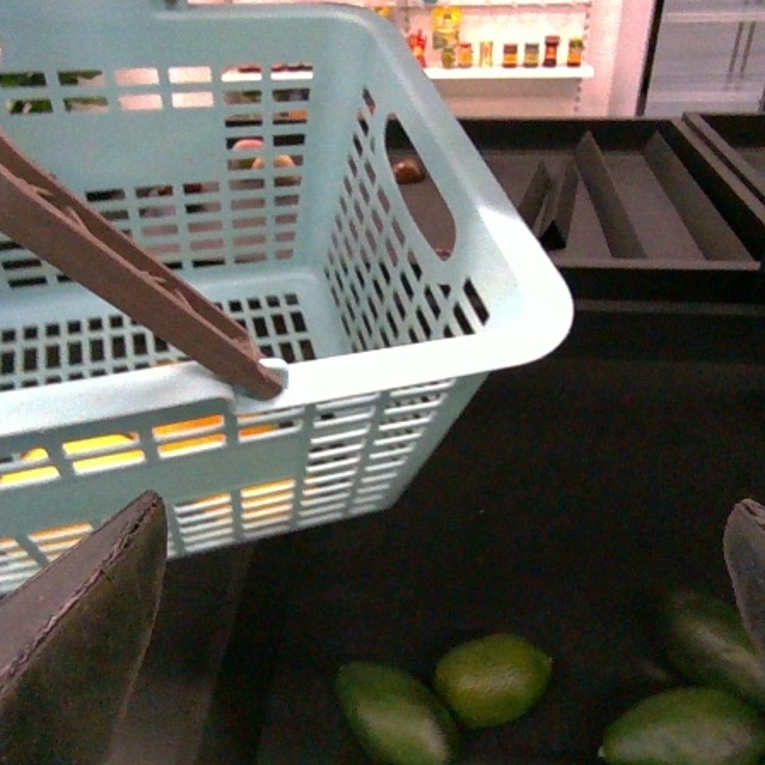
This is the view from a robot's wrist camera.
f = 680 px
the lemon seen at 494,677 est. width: 7.1 cm
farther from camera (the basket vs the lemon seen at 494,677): the lemon
